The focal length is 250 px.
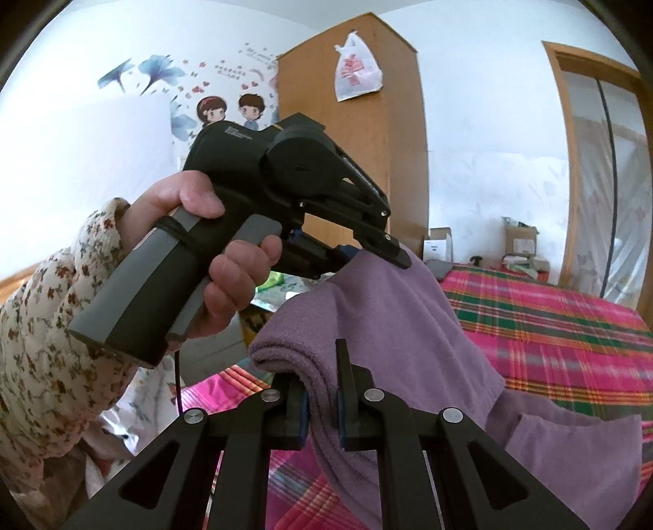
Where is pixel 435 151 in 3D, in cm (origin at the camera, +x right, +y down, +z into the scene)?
(71.1, -83.4, 135.7)

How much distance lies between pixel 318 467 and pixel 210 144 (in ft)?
0.809

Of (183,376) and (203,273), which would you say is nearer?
(203,273)

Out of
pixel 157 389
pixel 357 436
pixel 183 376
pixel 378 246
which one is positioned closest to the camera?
pixel 357 436

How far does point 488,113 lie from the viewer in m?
1.013

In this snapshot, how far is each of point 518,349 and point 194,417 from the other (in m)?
0.406

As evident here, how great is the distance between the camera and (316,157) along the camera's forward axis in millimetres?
119

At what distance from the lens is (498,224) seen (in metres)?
1.221

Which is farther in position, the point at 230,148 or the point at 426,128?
the point at 426,128

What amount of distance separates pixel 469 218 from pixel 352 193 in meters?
1.516

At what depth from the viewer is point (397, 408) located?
0.231 feet

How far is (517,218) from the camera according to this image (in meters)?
1.117

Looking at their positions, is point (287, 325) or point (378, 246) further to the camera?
point (378, 246)

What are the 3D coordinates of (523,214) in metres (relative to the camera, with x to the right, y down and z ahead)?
(1.146, -0.379, 1.082)

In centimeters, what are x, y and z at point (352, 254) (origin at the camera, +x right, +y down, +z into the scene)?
(2.2, -2.1, 20.3)

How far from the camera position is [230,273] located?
0.102 metres

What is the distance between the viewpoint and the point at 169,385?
632 millimetres

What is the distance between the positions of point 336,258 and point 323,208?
0.064m

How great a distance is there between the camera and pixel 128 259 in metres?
0.079

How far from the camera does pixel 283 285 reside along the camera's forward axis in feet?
3.025

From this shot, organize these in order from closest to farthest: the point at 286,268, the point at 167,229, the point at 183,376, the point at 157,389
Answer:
the point at 167,229
the point at 286,268
the point at 157,389
the point at 183,376

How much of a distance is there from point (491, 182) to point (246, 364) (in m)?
1.552

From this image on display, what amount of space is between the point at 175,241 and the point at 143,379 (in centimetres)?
69.4
